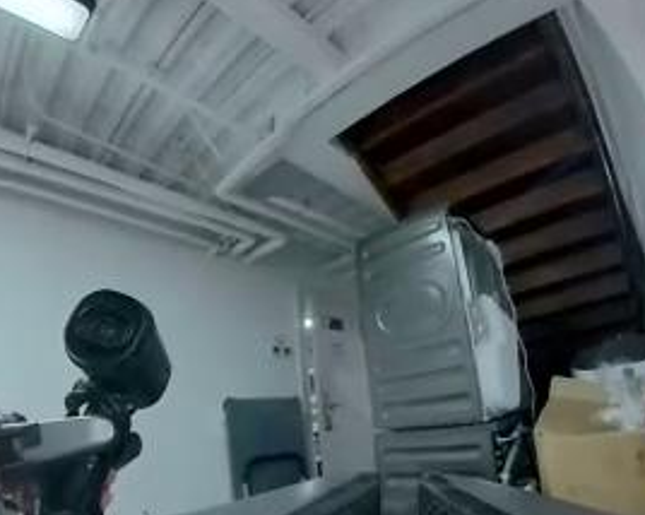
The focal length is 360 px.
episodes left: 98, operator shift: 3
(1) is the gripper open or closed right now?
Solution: The two dark tips at the bottom edge have a gap between them, so it looks open.
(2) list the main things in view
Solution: Stacked grey appliances, a chair, a black camera-like device, a door, a box, pipes, stairs
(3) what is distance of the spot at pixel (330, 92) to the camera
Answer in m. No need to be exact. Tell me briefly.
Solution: Roughly 1.7 m from the viewpoint.
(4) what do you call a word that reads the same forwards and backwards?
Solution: It's called a palindrome.
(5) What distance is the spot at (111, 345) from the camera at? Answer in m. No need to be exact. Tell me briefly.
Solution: Around 0.3 m.
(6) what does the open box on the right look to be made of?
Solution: Brown cardboard
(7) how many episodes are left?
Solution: There are 98 episodes left.
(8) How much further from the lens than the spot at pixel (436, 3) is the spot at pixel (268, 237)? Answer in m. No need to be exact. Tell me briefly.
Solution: The spot at pixel (268, 237) sits 1.3 m further back.
